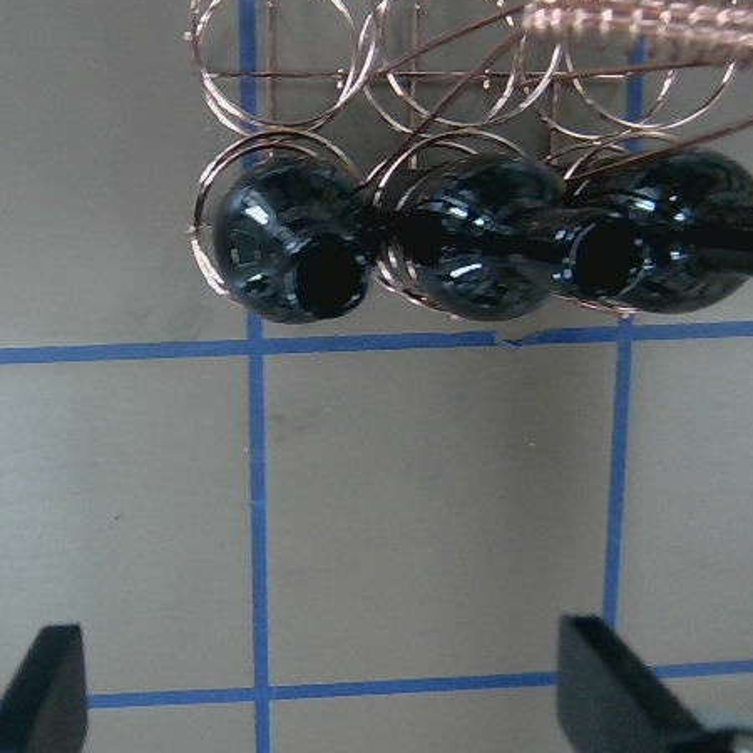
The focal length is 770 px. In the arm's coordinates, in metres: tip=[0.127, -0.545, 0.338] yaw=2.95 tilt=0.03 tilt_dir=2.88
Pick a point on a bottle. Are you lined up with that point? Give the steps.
Bottle: pixel (710, 226)
Going straight down, the gripper lands at: (264, 394)
Error right in the picture ≈ 0.166 m
Error up in the picture ≈ 0.090 m
Picture right, in the arm's axes = (cos(yaw), sin(yaw)) = (cos(2.95), sin(2.95)) = (-0.982, 0.190)
Picture up, in the arm's axes = (-sin(yaw), cos(yaw)) = (-0.190, -0.982)
Move = error right · picture right + error up · picture up = 0.166 · (-0.982, 0.190) + 0.090 · (-0.190, -0.982) = (-0.180, -0.057) m
Target = tip + move = (0.127, -0.545) + (-0.180, -0.057) = (-0.053, -0.602) m
Distance to move = √((-0.180)² + (-0.057)²) = 0.189 m
Lined up (within 0.02 m)? 0.189 ≥ 0.02, so no
